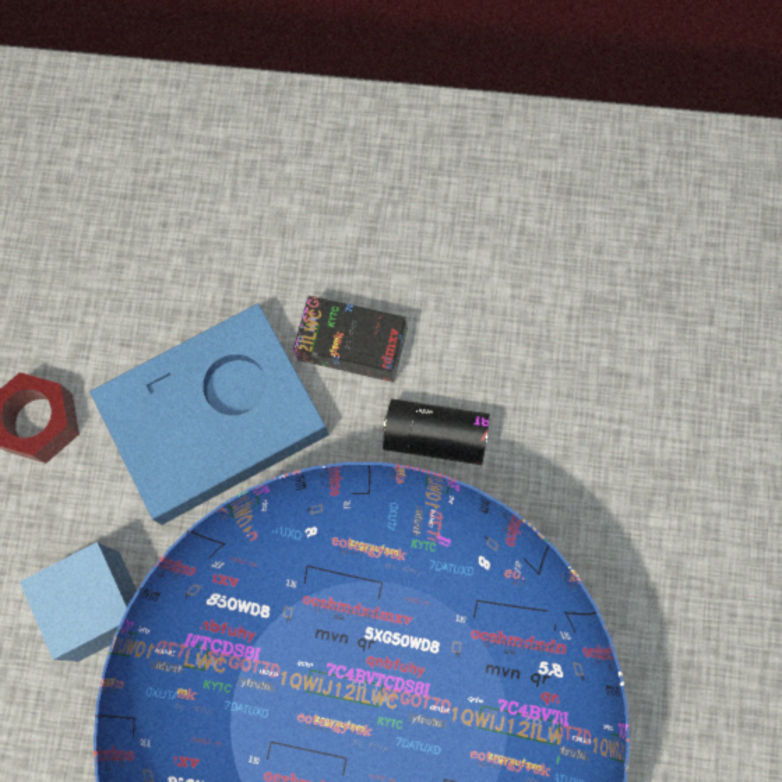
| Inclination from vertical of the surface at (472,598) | 52 degrees |
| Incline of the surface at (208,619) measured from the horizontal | 45 degrees |
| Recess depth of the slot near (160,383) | 0.4 cm |
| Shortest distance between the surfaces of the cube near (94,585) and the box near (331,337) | 13.2 cm |
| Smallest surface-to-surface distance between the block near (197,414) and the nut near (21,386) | 1.3 cm |
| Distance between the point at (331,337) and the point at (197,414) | 7.7 cm |
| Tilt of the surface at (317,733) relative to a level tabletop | 0 degrees |
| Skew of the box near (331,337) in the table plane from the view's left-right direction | 14 degrees |
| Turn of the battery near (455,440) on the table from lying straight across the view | 9 degrees |
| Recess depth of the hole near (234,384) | 1.1 cm |
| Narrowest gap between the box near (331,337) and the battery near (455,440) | 1.2 cm |
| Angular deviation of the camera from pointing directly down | 15 degrees |
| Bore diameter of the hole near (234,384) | 3.2 cm |
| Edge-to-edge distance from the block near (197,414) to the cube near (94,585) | 2.4 cm |
